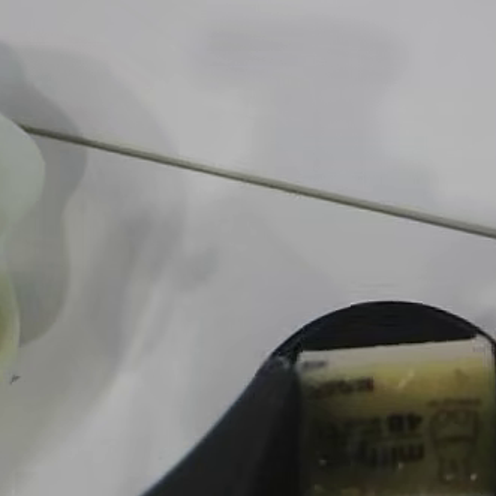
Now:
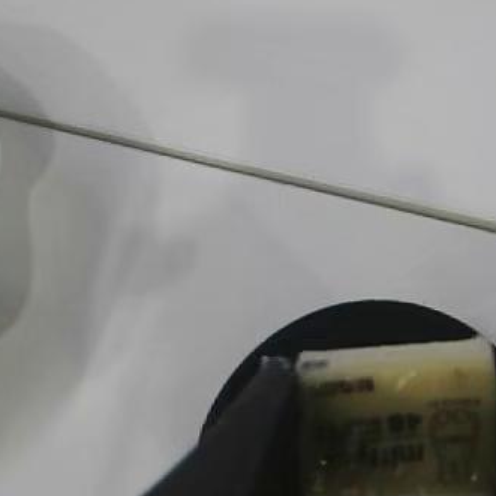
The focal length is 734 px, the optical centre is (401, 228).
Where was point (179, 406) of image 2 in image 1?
[205, 401]
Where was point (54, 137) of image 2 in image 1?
[87, 153]
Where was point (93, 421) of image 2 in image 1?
[127, 415]
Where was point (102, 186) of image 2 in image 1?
[133, 199]
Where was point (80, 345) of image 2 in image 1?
[114, 345]
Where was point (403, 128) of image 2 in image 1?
[412, 141]
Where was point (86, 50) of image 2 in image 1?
[116, 72]
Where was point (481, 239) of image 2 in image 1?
[485, 244]
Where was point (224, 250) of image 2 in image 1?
[245, 257]
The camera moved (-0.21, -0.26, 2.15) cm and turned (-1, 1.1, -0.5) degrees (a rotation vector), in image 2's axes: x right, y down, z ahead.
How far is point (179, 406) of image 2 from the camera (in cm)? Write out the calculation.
In image 1: (205, 401)
Lens distortion: small
With the camera's turn undone = (205, 401) rotated by (1, -1.1, 0.5) degrees = (189, 387)
Shift in y = 387 - 406 = -19 px
Pixels from centre = 387 - 228 = 159 px
Depth = (focal length · move down - pixels from centre · move ahead) / shift = (734 · (-0.26) - 159 · 2.15) / (-19) = (-190.84 - 341.85) / (-19) = -532.69 / (-19) = 28.0 cm
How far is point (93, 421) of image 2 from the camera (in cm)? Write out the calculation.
In image 1: (127, 415)
Lens distortion: small
With the camera's turn undone = (127, 415) rotated by (1, -1.1, 0.5) degrees = (110, 400)
Shift in y = 400 - 421 = -21 px
Pixels from centre = 400 - 228 = 172 px
Depth = (focal length · move down - pixels from centre · move ahead) / shift = (734 · (-0.26) - 172 · 2.15) / (-21) = (-190.84 - 369.8) / (-21) = -560.64 / (-21) = 26.7 cm
